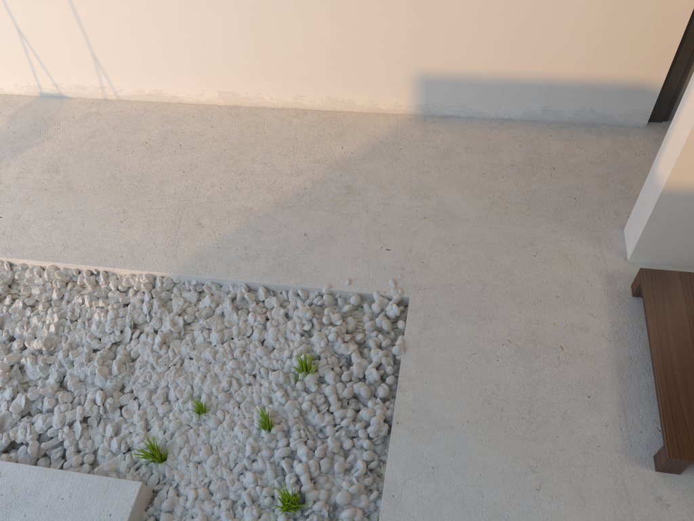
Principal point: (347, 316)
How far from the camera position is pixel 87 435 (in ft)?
6.45

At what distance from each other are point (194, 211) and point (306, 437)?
1.16 meters

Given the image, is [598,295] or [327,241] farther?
[327,241]

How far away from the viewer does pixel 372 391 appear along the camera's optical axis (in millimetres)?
2001

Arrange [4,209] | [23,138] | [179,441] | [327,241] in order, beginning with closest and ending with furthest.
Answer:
1. [179,441]
2. [327,241]
3. [4,209]
4. [23,138]

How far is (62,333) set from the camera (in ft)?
7.28

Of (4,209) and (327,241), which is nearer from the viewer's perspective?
(327,241)

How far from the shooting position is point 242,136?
110 inches

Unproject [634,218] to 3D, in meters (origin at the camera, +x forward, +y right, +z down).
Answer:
(2.20, 1.05, -0.36)

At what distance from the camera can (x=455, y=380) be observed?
198 centimetres

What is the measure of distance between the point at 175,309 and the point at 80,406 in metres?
0.48

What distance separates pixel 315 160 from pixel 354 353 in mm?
1046

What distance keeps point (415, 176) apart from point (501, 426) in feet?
3.91

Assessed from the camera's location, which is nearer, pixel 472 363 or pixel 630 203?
pixel 472 363

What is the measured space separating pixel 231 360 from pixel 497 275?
102cm

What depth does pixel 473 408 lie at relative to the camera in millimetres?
1911

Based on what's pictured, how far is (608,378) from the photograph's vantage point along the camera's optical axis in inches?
76.6

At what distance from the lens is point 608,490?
5.69ft

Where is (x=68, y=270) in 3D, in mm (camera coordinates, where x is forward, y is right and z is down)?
(2416, -1126, -189)

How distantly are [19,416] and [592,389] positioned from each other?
1.89 metres

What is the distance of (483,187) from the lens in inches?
98.5

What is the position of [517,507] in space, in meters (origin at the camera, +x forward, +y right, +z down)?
(1.72, 0.49, 0.55)

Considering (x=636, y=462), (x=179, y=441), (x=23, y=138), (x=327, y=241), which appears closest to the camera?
(x=636, y=462)
